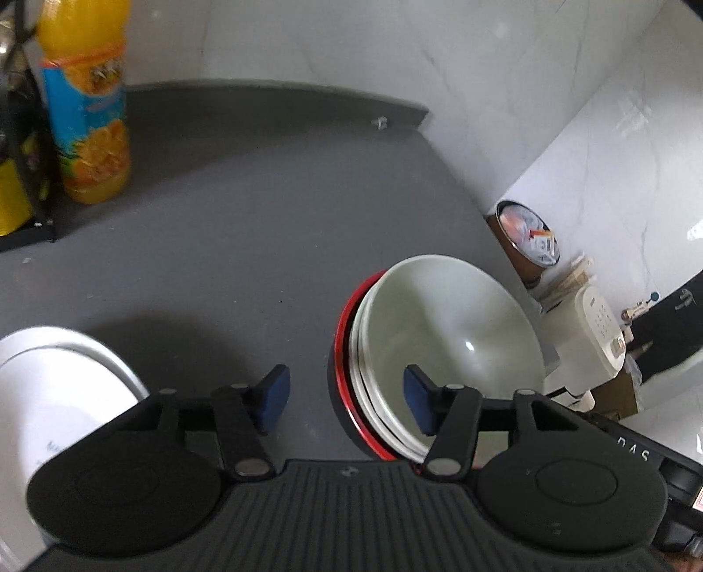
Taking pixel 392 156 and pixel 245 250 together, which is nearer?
pixel 245 250

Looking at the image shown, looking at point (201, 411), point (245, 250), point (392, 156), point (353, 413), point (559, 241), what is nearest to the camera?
point (201, 411)

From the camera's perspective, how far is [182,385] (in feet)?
0.742

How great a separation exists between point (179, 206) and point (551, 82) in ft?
2.742

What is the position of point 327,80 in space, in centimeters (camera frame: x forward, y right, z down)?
(43.6, -3.5, -33.7)

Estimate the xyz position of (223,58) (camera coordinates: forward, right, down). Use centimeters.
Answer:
(33.5, -17.1, -32.0)

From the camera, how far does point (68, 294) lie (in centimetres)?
21.4

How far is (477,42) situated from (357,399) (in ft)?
2.023

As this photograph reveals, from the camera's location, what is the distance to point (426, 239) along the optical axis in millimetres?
416

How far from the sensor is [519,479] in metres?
0.052

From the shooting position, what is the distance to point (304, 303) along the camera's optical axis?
0.304 meters

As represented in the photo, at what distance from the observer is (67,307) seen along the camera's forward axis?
0.209 meters

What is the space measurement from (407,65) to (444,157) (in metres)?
0.315

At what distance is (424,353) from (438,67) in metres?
0.511

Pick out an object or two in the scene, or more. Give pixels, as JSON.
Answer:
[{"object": "white plate", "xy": [57, 396]}]

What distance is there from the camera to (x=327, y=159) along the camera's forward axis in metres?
0.421

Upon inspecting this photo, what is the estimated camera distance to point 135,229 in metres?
0.269

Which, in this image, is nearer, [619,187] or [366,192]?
[366,192]
